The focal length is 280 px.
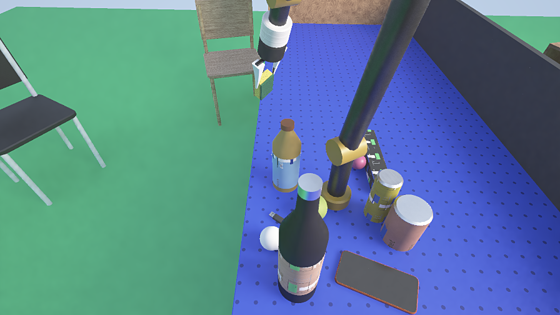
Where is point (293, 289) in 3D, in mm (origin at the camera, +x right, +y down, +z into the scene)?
(23, 228, 480)

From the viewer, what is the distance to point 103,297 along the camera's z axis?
53.31 inches

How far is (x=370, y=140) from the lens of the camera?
2.639 ft

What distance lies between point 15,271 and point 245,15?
215.0cm

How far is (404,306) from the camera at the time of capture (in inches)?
20.12

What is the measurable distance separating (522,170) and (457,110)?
293mm

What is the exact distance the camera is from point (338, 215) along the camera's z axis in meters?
0.662

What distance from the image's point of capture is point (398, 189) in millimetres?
563

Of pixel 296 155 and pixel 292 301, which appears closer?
pixel 292 301

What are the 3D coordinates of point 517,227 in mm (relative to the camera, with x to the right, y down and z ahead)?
(549, 161, 644)

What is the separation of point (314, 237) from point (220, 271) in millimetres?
1226

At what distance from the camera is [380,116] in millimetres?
953

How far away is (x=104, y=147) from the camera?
2.130 metres

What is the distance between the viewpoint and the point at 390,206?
1.984 ft

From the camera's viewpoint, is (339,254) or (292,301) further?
(339,254)

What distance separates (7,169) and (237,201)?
150.4 cm
